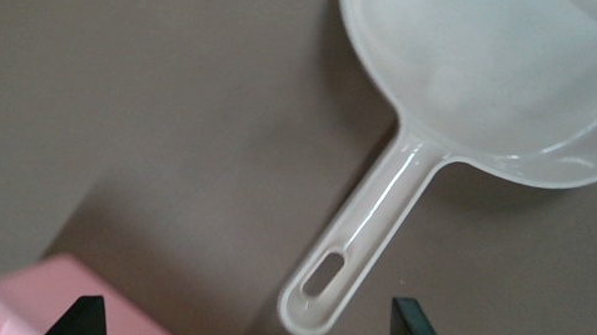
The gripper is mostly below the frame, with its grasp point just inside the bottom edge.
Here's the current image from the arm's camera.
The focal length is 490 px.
For the arm to point straight at the empty dustpan seen at (500, 50), its up/down shift in the gripper's own frame is 10.9 centimetres up.
To be level with the empty dustpan seen at (500, 50), the gripper must still advance 16.7 centimetres.
To grasp the empty dustpan seen at (500, 50), the jaws have to slide right.
